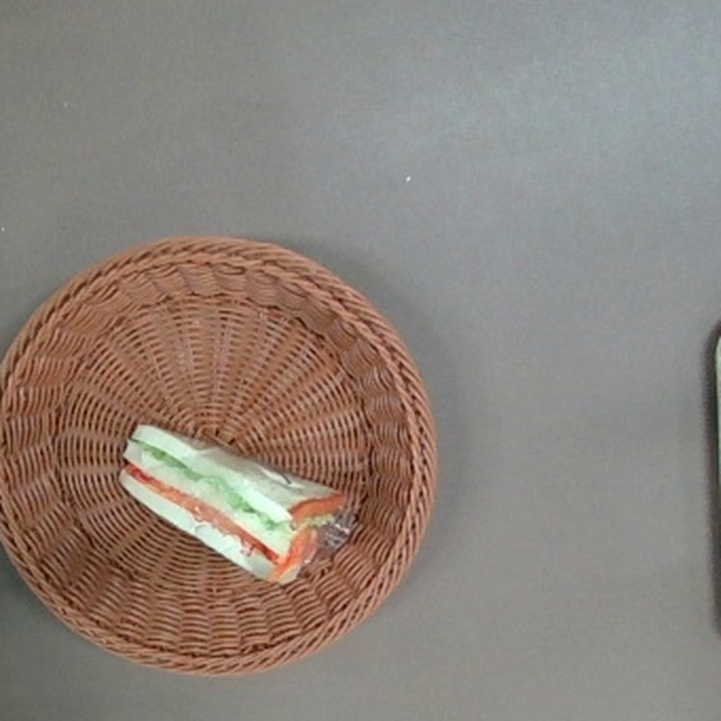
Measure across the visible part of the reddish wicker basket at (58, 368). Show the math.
Physical size ≈ 29.1 cm
Edges: (209, 237), (209, 673)
Size in pixels = 673 - 237 = 436 px
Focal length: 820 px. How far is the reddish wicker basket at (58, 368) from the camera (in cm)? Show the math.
Depth = focal length * physical size / size in pixels = 820 * 29.1 / 436 = 54.7 cm
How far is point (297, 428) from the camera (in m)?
0.56
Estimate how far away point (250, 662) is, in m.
0.57
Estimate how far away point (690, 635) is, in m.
0.63
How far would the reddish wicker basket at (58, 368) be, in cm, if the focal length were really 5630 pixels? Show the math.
Depth = focal length * physical size / size in pixels = 5630 * 29.1 / 436 = 375.8 cm
